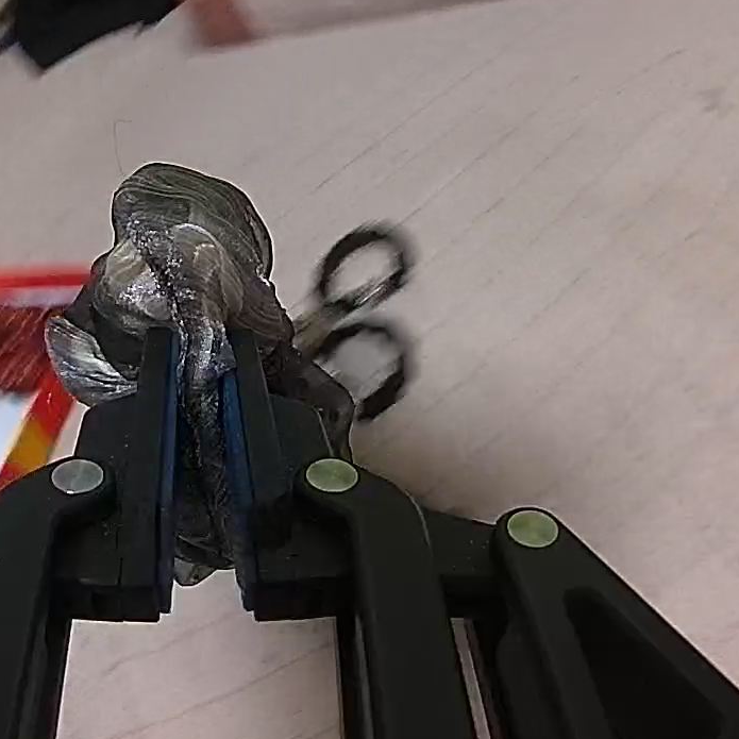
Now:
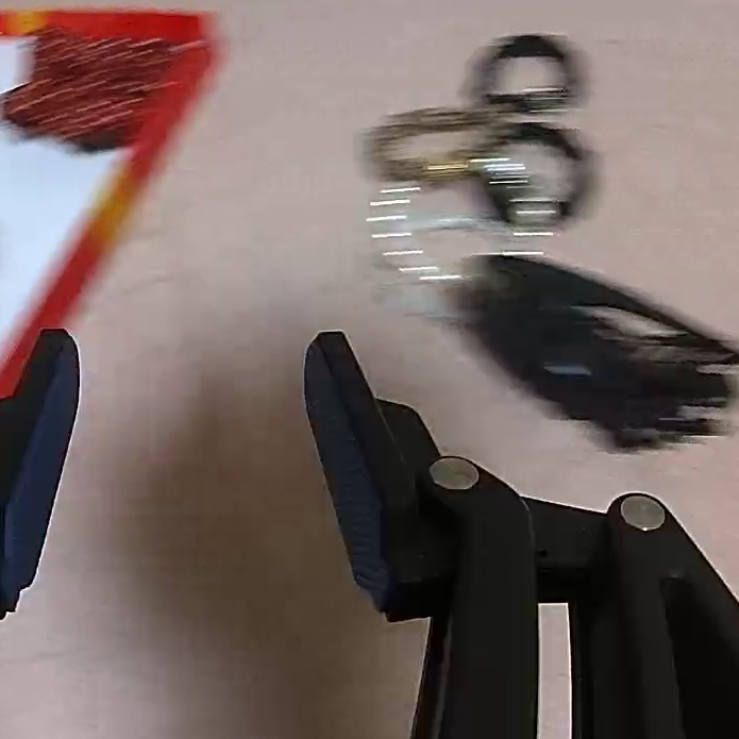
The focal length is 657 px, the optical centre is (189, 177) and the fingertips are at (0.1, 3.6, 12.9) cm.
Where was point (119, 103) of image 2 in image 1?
[33, 357]
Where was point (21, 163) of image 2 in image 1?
out of view
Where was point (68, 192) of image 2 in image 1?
[3, 435]
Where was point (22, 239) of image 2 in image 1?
out of view
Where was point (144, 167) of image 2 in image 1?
[55, 408]
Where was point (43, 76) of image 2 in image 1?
out of view
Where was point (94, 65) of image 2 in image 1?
[11, 329]
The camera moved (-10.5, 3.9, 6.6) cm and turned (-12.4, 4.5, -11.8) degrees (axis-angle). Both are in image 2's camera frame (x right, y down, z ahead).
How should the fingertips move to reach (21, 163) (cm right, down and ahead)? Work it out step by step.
In image 1: out of view, so can't triangulate
Estimated depth ≈ 34.1 cm
Right of the camera ≈ -8.9 cm
Down from the camera ≈ -0.8 cm
Offset = (right, down, depth) − fingertips = (-8.9, -0.8, 34.1) − (0.1, 3.6, 12.9) = (-9.0, -4.4, 21.2) cm
Between the fingers? no
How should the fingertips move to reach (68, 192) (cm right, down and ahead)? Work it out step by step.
In image 1: (3, 435)
Lens distortion: too large to triangulate
Estimated depth ≈ 31.6 cm
Right of the camera = (x − centre x) × depth / focal length = (68 − 189) × 31.6 / 657 = -5.8 cm
Down from the camera = (y − centre y) × depth / focal length = (192 − 177) × 31.6 / 657 = 0.7 cm
Offset = (right, down, depth) − fingertips = (-5.8, 0.7, 31.6) − (0.1, 3.6, 12.9) = (-5.9, -2.9, 18.7) cm
Between the fingers? no
